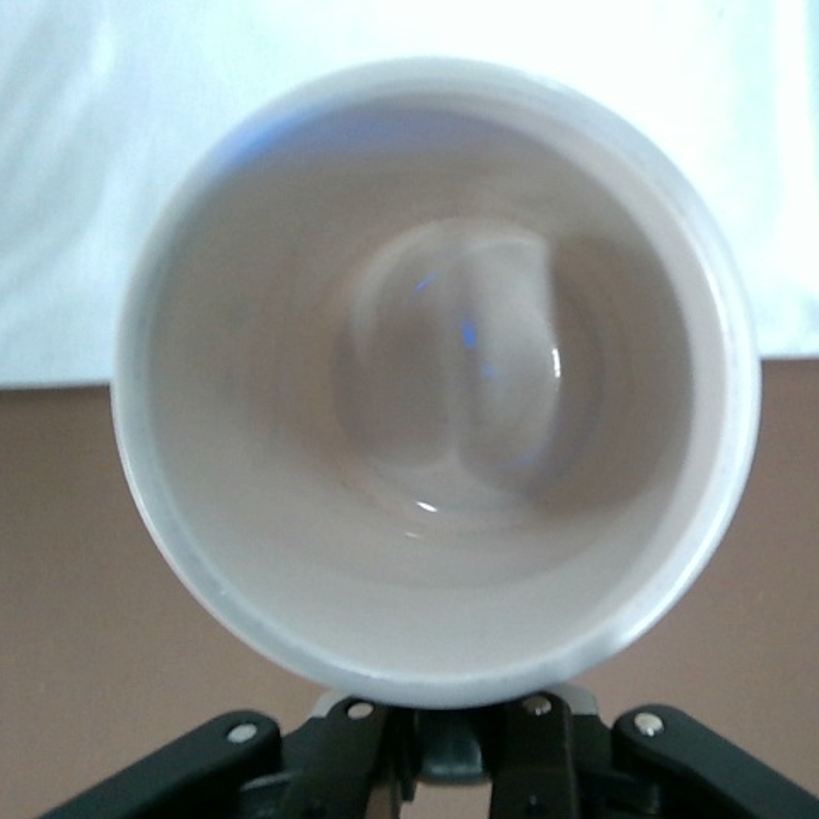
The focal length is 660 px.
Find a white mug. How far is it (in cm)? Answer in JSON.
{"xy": [434, 388], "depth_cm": 17.0}
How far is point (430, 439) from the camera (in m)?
0.171
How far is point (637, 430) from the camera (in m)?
0.177
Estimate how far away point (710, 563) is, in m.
0.286
